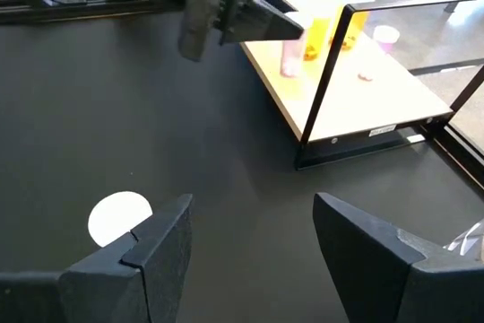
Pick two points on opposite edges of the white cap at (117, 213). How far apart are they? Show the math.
Real span ≈ 6.0 cm
Edges: (89, 231), (144, 197)
Span in pixels = √((144 - 89)² + (231 - 197)²) = 65 px
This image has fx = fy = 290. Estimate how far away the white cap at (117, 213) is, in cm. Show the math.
Depth = focal length × real span / span in pixels = 290 × 6.0 / 65 = 26.8 cm
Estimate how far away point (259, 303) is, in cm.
23.8
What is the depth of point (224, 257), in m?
0.263
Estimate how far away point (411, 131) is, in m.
0.379
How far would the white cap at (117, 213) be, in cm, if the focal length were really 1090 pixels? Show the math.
Depth = focal length × real span / span in pixels = 1090 × 6.0 / 65 = 100.6 cm
